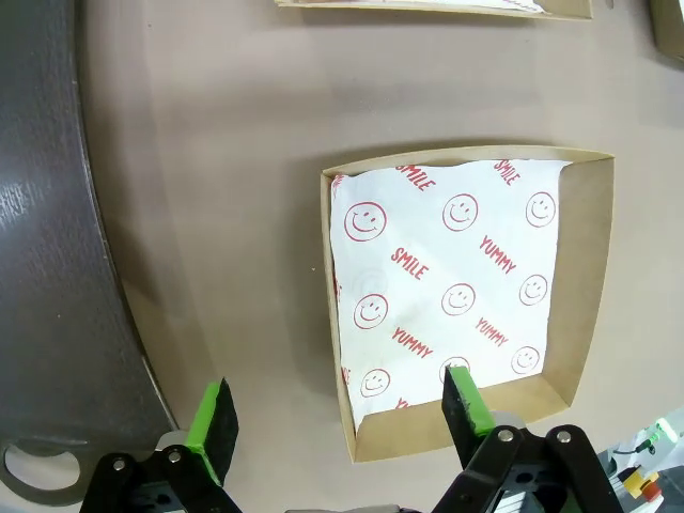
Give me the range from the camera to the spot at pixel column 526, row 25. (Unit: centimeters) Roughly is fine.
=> 14cm
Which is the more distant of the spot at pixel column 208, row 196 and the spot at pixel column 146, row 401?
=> the spot at pixel column 146, row 401
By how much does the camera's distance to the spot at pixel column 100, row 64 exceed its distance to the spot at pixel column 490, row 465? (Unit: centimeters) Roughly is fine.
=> 5cm
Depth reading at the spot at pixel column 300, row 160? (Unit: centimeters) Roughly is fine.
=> 15cm
